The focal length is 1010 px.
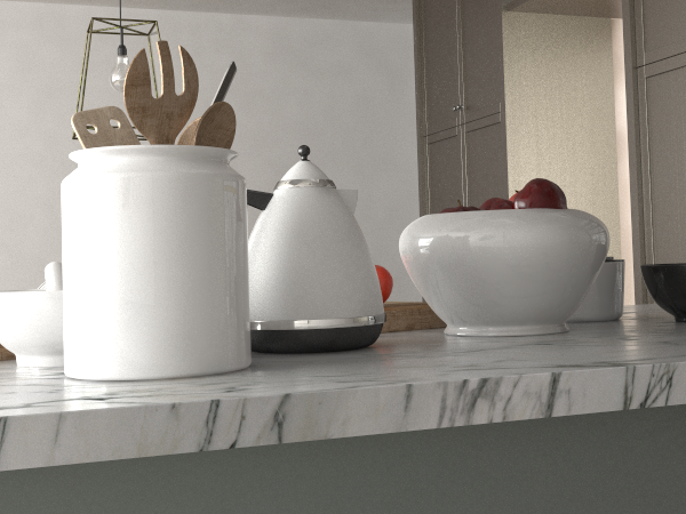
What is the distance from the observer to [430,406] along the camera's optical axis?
0.81 meters

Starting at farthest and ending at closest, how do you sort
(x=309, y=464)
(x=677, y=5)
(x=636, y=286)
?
(x=636, y=286) > (x=677, y=5) > (x=309, y=464)

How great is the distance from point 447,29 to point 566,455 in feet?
14.5

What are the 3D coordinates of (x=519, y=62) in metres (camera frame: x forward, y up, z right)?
(4.54, 0.89, 0.80)

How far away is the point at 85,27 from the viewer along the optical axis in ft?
19.6

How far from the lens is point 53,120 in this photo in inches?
232

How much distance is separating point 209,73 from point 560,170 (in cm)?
252

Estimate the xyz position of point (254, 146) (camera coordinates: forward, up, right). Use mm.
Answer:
(6271, 682, -546)

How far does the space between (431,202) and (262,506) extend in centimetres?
461

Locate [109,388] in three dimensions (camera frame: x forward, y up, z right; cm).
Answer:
(85, -11, -19)

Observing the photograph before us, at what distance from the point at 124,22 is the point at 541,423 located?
217 inches

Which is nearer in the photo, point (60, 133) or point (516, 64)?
point (516, 64)

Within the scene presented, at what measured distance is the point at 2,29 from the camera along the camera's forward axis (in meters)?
5.82

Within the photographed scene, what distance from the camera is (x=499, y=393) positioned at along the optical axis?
0.83 m

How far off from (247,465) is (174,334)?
134mm

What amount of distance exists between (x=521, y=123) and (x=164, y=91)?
149 inches

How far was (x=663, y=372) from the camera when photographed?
34.8 inches

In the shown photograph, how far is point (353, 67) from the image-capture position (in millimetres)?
6480

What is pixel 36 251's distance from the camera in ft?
19.3

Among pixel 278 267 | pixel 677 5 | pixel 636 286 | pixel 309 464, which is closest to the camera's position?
pixel 309 464

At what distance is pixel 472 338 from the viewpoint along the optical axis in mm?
1234

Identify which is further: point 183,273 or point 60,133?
point 60,133
